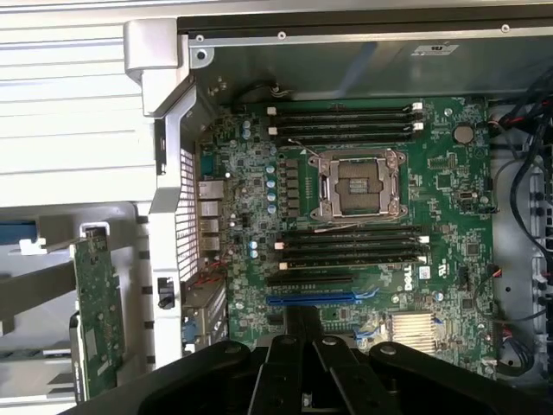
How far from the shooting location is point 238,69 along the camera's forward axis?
0.262 metres

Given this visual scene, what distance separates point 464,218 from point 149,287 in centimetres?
35.0

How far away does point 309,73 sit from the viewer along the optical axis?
0.941 ft

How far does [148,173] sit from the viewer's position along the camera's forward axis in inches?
14.80

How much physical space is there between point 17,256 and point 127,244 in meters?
0.122

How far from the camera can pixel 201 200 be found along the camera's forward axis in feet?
1.084

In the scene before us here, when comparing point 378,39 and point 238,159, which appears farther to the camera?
point 238,159

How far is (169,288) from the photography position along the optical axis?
0.208 metres

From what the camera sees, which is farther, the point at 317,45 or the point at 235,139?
the point at 235,139

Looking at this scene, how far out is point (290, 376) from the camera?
0.289ft

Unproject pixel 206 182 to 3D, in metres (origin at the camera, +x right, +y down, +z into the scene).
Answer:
(-0.067, -0.027, 0.326)

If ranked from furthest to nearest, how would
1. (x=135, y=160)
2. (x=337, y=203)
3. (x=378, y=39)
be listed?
1. (x=135, y=160)
2. (x=337, y=203)
3. (x=378, y=39)

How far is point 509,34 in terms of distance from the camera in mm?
209

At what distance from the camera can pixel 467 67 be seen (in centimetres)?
28.2

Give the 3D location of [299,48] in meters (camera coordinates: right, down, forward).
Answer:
(0.014, -0.104, 0.219)

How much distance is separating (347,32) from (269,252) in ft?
0.720

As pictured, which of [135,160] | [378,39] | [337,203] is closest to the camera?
[378,39]

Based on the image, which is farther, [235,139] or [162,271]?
[235,139]

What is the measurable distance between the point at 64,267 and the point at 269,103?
268mm

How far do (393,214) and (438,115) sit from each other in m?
0.115

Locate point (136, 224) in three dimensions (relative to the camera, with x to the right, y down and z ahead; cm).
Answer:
(-15.5, 1.5, 37.7)

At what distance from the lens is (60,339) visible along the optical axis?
373 millimetres

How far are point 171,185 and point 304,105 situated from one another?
0.188m
